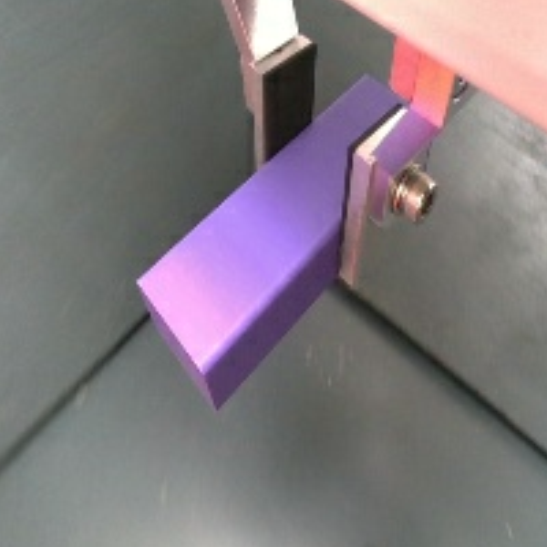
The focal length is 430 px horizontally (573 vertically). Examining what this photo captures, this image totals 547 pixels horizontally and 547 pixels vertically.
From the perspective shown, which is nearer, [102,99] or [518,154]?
[518,154]

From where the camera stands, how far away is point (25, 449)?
289mm

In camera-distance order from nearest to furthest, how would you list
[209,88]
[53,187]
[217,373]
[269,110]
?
[217,373] < [269,110] < [53,187] < [209,88]

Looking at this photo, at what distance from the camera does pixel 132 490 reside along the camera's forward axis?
27.4 centimetres

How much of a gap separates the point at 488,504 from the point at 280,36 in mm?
244

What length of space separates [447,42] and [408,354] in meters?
0.268

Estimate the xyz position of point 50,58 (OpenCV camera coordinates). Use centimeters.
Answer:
(-14.9, -10.7, 29.7)

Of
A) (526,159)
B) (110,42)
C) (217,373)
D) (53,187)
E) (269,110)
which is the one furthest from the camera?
(110,42)

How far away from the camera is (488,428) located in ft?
0.929

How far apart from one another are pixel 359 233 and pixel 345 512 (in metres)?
0.176

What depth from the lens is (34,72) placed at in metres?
0.292

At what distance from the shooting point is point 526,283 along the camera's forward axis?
0.893ft

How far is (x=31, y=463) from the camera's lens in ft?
0.933

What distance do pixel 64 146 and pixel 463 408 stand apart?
307 mm

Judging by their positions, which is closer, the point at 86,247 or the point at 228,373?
the point at 228,373

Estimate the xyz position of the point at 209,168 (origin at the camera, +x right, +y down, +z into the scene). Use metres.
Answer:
(-0.052, -0.064, 0.358)

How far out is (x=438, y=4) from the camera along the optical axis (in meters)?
0.065

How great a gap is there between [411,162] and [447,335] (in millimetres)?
197

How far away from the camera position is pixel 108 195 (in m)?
0.315

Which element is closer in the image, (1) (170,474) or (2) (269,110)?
(2) (269,110)

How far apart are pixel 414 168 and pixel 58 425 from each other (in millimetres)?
275

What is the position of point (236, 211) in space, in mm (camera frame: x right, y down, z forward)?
(-13, -16, 149)

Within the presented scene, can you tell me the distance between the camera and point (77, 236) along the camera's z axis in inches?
11.99
